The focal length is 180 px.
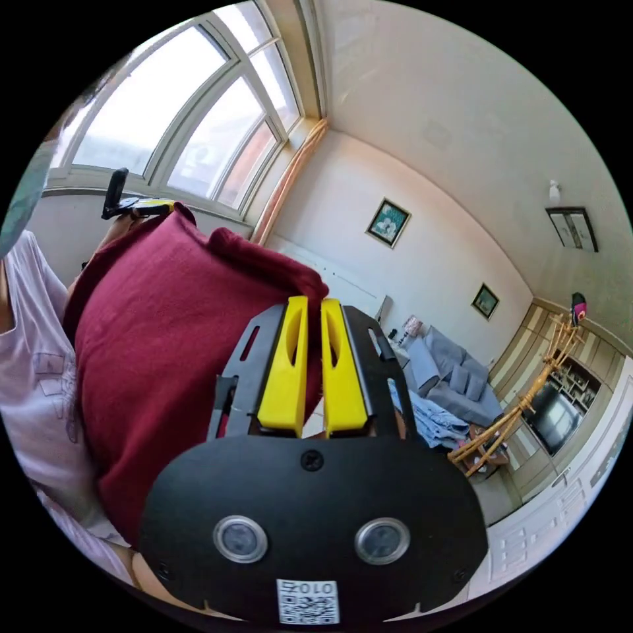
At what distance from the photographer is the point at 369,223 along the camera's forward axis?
85.87 inches

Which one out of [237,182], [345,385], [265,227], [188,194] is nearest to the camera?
[345,385]

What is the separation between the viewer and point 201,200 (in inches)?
47.19

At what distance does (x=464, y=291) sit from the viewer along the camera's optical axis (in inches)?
88.02

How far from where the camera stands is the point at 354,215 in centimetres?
217.2

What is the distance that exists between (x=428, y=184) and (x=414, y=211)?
20.58 inches

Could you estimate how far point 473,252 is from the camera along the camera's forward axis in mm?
2045

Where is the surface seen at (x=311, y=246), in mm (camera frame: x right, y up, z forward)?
(-48, 1021, 2365)

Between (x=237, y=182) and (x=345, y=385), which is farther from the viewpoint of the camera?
(x=237, y=182)

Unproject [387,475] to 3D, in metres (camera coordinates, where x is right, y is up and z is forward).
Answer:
(0.021, -0.044, 0.040)

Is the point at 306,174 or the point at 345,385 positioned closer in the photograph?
the point at 345,385

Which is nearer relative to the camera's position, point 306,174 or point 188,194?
point 188,194

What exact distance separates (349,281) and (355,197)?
3.811 ft

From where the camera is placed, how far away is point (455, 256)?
2125 mm

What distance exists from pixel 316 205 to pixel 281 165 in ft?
2.329

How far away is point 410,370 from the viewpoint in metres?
2.178

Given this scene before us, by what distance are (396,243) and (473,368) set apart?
237.7 centimetres

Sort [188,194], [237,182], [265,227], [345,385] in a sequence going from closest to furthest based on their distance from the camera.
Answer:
[345,385], [188,194], [237,182], [265,227]

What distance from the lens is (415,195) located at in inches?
77.34

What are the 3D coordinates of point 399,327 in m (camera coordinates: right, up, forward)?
(1.233, -0.067, 2.542)

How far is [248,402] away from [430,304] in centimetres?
289.5

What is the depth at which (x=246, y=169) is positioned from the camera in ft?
4.973

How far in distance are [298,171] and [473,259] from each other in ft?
8.989
